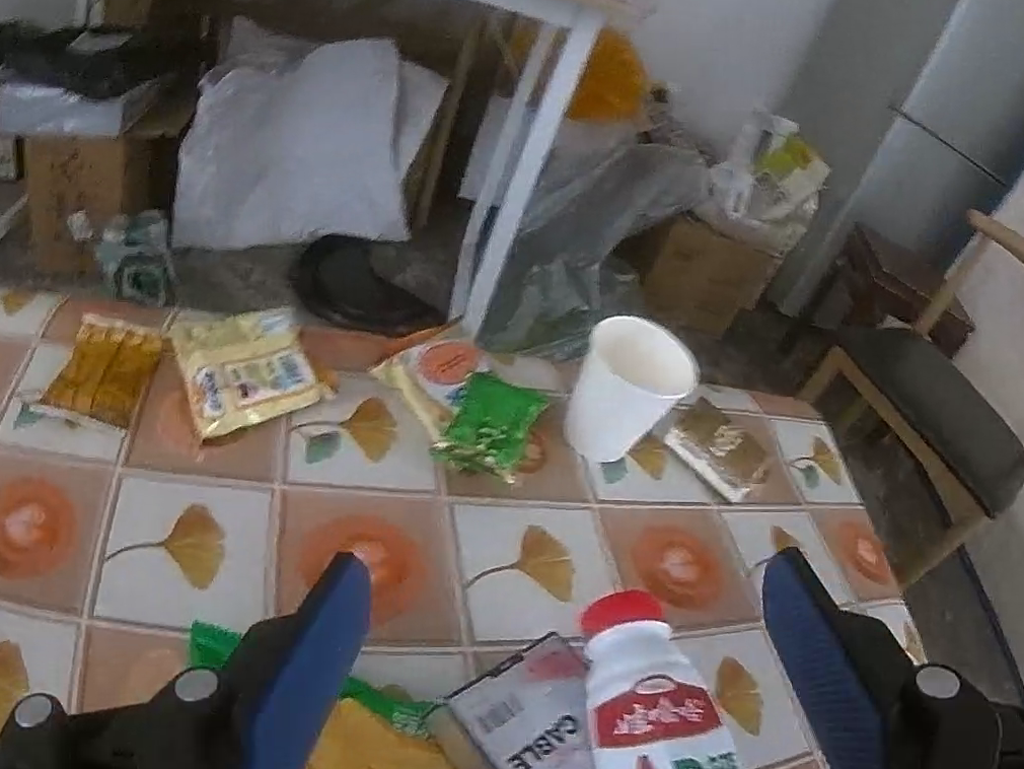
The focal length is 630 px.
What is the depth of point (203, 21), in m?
1.369
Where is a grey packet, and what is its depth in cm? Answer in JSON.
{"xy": [526, 751], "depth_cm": 23.5}
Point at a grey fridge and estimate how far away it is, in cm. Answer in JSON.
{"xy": [942, 61], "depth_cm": 126.7}
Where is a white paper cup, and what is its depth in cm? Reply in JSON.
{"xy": [628, 386], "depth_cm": 37.4}
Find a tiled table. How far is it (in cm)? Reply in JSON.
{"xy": [90, 528], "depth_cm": 25.2}
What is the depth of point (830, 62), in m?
1.679
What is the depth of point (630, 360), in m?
0.414
